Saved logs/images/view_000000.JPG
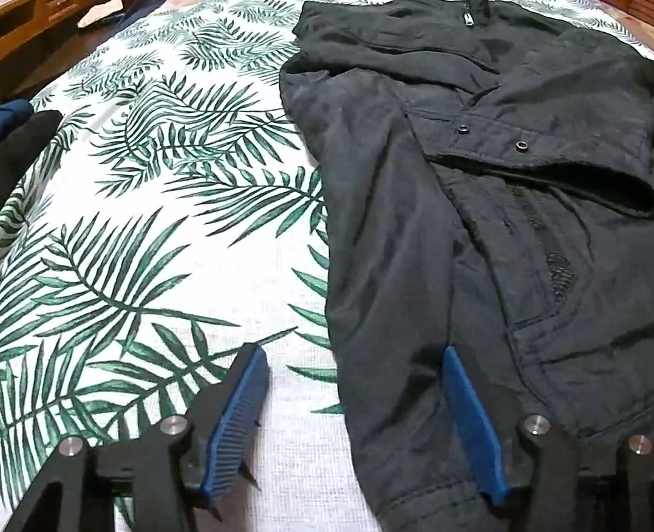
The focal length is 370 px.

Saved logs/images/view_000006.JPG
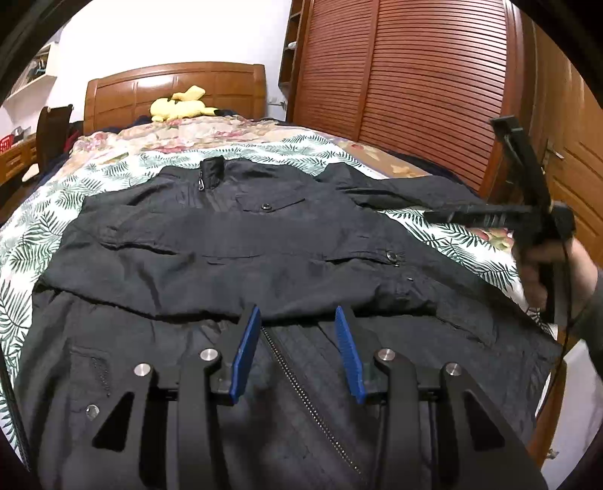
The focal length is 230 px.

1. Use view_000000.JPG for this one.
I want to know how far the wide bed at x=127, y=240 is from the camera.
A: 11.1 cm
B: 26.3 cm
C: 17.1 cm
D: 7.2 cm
C
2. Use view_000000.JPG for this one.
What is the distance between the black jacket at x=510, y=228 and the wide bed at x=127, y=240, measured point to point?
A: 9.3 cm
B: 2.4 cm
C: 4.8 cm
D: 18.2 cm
D
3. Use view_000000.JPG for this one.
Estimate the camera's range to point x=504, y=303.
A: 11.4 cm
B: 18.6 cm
A
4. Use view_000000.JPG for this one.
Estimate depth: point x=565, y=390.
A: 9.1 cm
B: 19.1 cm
A
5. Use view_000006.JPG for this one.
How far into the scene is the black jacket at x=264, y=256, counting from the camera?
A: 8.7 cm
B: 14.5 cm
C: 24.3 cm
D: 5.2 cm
C
